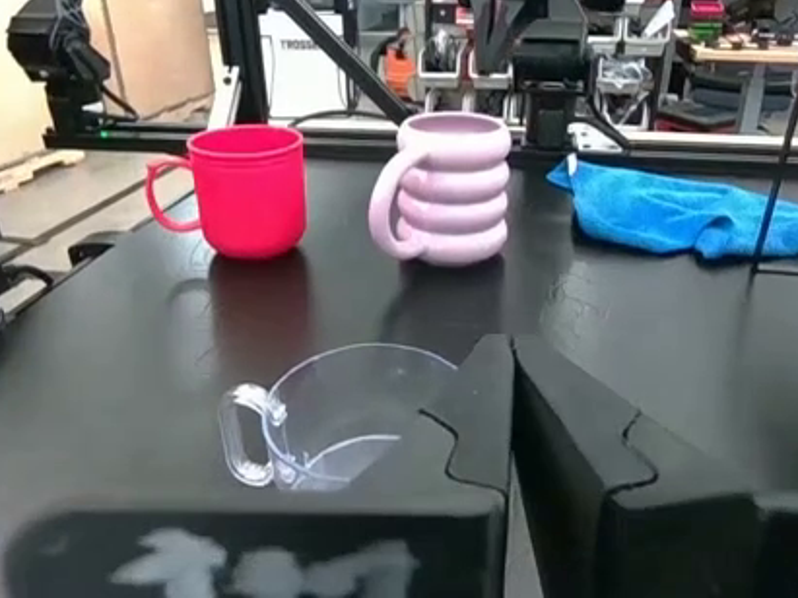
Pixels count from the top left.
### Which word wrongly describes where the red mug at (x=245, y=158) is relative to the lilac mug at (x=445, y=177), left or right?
Right.

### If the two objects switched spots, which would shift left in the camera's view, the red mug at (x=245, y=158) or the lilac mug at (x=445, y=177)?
The lilac mug.

